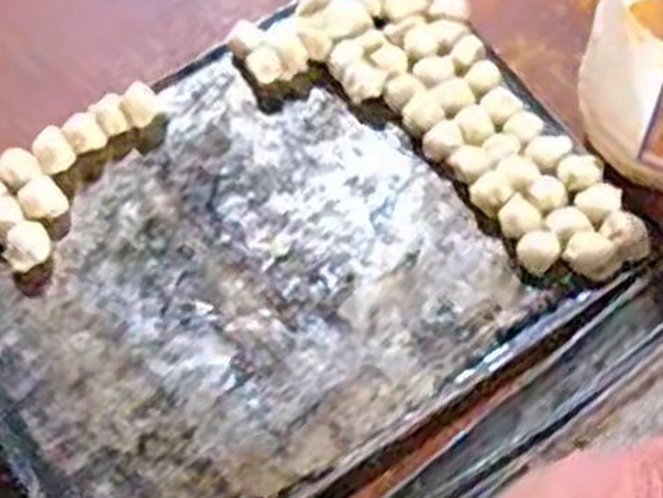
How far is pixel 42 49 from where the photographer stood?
847 mm

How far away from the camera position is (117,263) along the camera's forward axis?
0.711m

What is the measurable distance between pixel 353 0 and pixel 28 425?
0.378 metres

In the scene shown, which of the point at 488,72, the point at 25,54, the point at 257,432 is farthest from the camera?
the point at 25,54

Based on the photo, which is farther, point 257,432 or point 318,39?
point 318,39

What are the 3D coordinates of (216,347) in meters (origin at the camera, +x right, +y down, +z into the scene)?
(-0.077, 0.066, 0.676)

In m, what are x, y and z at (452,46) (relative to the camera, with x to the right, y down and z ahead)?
(0.090, -0.149, 0.751)

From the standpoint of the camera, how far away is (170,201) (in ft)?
2.391

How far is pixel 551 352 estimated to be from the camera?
64.8 centimetres

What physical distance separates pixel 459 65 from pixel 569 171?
0.118m

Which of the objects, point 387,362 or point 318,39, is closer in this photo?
point 387,362

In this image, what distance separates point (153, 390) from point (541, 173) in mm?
303

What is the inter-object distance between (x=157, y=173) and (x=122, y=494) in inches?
9.21

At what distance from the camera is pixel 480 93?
730mm

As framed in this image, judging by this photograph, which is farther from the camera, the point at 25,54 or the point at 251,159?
the point at 25,54

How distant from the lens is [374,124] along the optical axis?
741mm

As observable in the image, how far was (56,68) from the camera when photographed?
2.768 ft

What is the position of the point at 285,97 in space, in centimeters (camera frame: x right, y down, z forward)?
(-3.3, -11.0, 75.1)

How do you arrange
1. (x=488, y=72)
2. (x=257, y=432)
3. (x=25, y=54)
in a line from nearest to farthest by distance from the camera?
(x=257, y=432)
(x=488, y=72)
(x=25, y=54)

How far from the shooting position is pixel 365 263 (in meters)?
0.695

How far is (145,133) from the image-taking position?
2.452ft

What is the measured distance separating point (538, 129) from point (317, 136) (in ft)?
0.527

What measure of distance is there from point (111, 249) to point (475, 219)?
255 millimetres
